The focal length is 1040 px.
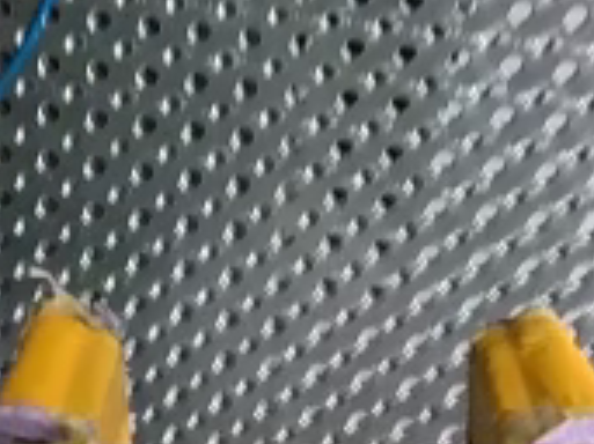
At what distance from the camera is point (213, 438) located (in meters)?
0.47

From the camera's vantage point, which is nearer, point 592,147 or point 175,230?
point 592,147

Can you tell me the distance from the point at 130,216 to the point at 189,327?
0.06 m

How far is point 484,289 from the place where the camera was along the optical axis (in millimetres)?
425

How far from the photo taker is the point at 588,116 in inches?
15.49

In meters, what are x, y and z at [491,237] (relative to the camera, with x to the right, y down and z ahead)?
(0.077, 0.006, 0.416)

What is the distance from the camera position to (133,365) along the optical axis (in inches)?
17.99

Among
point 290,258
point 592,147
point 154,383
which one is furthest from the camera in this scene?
point 154,383

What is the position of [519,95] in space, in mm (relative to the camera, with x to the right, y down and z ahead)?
(84, -48, 394)

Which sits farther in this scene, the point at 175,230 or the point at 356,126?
the point at 175,230

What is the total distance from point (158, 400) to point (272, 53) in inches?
6.49

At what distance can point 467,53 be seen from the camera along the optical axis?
0.39 metres

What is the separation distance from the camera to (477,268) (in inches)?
16.66

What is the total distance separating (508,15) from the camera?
15.11 inches

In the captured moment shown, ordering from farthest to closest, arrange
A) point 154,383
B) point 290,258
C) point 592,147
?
point 154,383 → point 290,258 → point 592,147

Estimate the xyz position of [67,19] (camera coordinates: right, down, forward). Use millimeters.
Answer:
(-89, -79, 404)

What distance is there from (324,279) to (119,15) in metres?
0.13

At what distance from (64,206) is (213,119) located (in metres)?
0.08

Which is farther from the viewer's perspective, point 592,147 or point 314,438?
point 314,438

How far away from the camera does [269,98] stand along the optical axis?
0.41 metres

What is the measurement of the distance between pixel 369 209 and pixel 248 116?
6.1 centimetres

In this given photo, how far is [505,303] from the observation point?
0.42 metres

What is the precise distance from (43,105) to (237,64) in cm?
8.2
